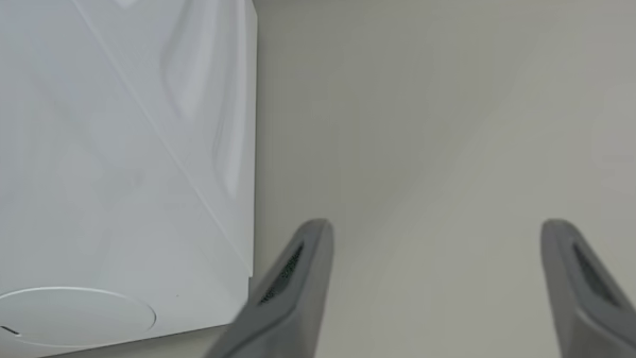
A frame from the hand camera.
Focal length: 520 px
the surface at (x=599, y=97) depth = 58.6 cm
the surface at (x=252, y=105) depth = 67.4 cm
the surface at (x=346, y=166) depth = 60.7 cm
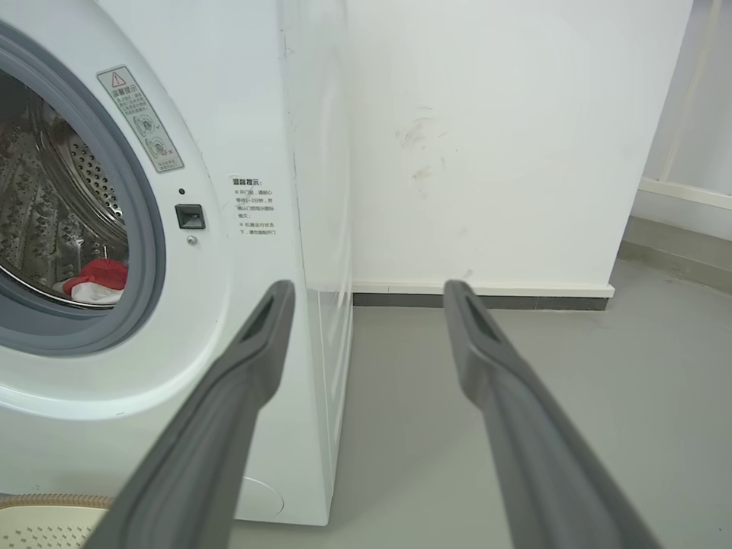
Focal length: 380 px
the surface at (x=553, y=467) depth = 6.3 cm
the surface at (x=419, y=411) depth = 74.7 cm
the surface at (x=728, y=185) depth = 125.3 cm
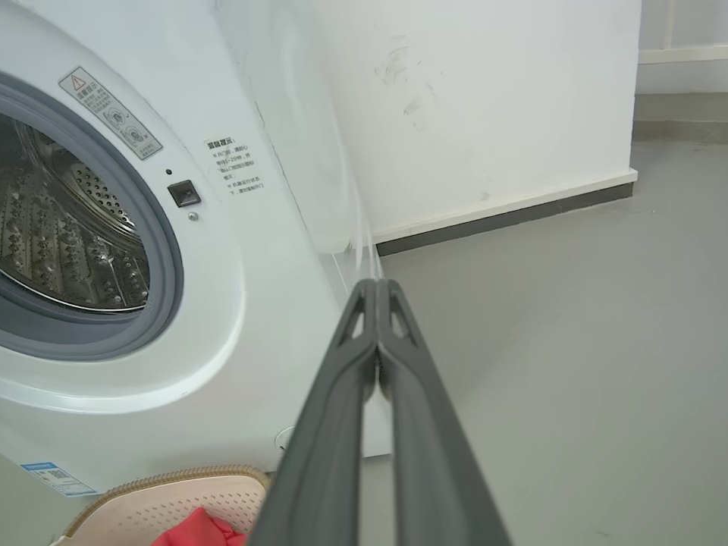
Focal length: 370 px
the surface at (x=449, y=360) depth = 72.0 cm
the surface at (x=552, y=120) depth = 87.5 cm
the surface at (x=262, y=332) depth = 42.5 cm
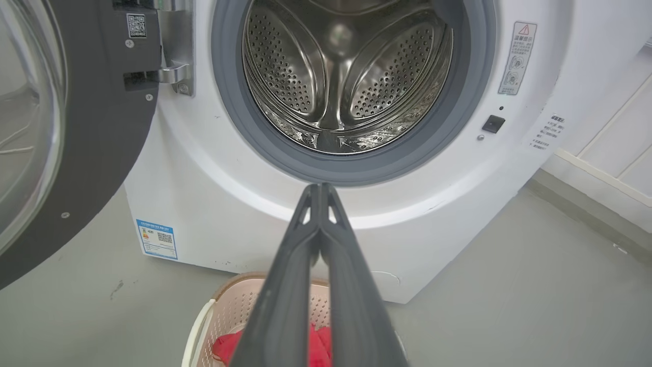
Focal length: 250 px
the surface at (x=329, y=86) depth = 71.9 cm
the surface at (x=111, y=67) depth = 23.2 cm
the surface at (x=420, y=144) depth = 37.8 cm
